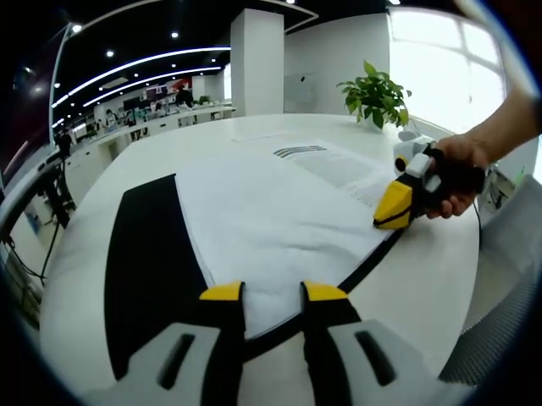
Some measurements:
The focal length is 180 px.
depth at point (322, 194): 22 cm
which nearer point (129, 170) vs point (311, 216): point (311, 216)
point (281, 101) vs point (353, 252) depth delta: 266 cm
farther from lens, point (225, 279) or point (380, 331): point (225, 279)
